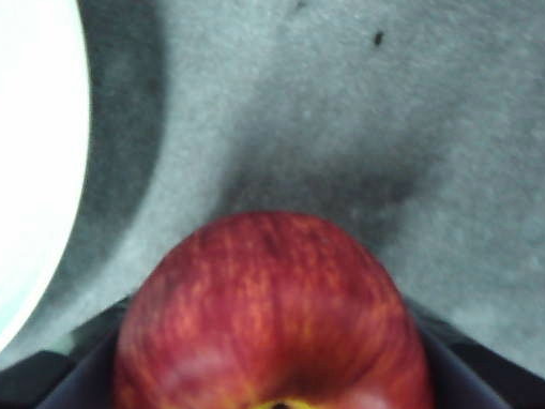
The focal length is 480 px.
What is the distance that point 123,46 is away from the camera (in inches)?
5.78

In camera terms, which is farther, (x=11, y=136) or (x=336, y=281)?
(x=11, y=136)

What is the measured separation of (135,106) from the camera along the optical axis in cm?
14.9

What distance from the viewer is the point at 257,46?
0.143m

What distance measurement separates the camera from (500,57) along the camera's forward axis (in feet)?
0.453

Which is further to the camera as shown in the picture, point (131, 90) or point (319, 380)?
point (131, 90)

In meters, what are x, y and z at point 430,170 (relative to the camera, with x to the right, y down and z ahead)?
(0.047, -0.010, 0.144)

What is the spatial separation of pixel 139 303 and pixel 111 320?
0.89 inches

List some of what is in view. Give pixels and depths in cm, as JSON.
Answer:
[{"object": "apple", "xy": [270, 331], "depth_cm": 8.1}]

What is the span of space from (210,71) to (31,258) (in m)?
0.077

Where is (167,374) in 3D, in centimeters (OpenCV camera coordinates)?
(-1.8, 2.9, 8.1)

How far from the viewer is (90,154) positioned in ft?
0.500

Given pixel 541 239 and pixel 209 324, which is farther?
pixel 541 239

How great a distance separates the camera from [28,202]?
14.8 cm

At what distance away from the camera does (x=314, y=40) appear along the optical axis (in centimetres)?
14.2

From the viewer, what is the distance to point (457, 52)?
5.47 inches

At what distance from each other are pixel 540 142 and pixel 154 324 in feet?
0.390
